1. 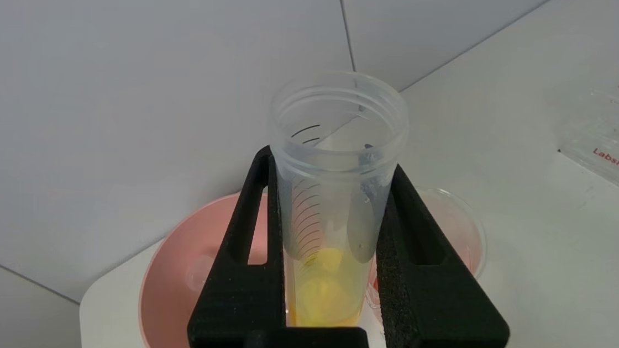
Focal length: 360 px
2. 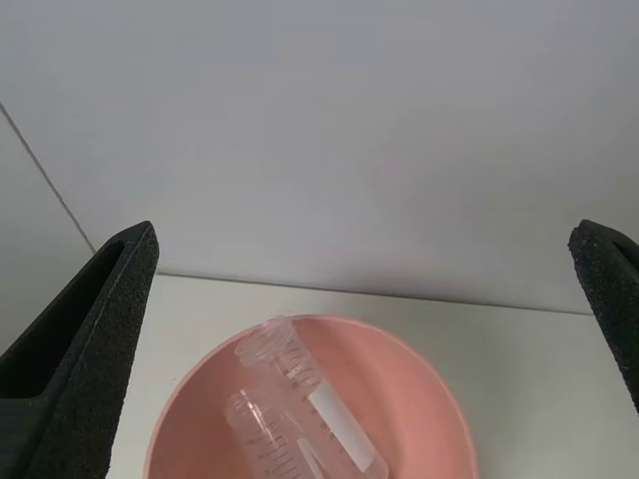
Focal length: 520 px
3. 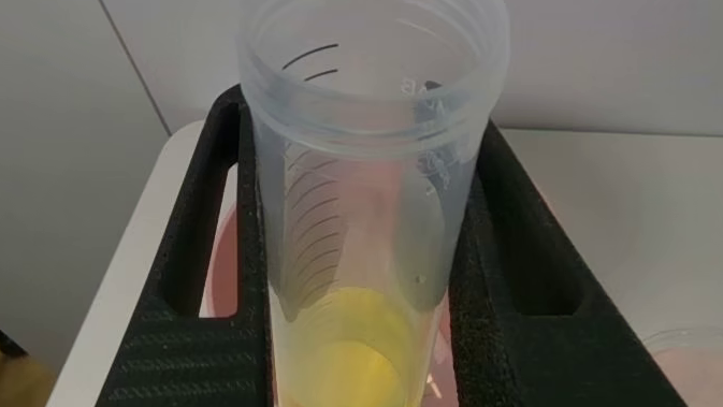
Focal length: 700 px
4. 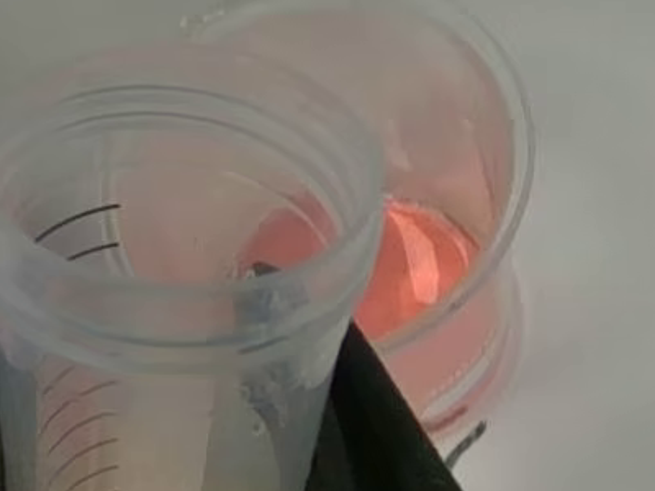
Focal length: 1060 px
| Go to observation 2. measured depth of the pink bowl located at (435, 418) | 26 centimetres |
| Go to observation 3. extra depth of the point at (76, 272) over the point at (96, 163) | 18 centimetres |
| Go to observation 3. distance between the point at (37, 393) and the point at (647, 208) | 106 centimetres |
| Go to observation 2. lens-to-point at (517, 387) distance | 32 centimetres |
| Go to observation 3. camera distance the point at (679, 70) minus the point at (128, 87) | -9 centimetres |
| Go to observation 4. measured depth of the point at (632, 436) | 29 centimetres |
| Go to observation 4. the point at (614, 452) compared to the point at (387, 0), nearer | the point at (614, 452) |
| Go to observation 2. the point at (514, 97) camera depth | 23 centimetres |
